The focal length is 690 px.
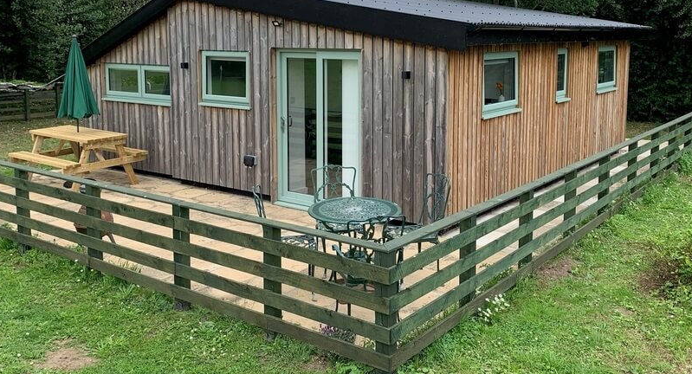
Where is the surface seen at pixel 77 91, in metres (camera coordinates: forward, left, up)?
(9.79, 3.86, 1.38)

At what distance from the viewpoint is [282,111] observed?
867cm

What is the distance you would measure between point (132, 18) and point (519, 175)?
602cm

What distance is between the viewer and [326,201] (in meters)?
6.01

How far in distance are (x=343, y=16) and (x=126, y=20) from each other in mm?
4305

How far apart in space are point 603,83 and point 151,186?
25.1 ft

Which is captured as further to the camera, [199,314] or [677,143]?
[677,143]

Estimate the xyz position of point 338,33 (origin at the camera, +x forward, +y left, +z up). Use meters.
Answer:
(7.77, 0.09, 1.75)

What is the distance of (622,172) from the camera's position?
7985 mm

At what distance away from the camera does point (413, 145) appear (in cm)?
745

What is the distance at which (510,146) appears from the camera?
28.0 ft

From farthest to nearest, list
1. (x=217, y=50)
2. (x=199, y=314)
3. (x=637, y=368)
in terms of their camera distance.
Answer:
(x=217, y=50) → (x=199, y=314) → (x=637, y=368)

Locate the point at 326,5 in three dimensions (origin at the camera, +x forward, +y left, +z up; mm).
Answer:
(7584, 212, 2018)

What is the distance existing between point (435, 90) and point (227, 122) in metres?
3.35

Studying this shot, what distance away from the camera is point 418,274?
20.0 ft

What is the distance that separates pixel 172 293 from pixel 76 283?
1.16 meters

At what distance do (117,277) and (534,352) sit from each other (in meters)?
3.51

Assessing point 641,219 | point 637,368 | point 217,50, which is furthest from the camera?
point 217,50

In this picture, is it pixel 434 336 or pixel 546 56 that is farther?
pixel 546 56

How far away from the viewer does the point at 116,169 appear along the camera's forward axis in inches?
444

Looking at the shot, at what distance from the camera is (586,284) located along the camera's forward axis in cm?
589

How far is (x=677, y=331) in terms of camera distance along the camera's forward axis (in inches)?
196

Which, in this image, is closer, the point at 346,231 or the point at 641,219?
the point at 346,231
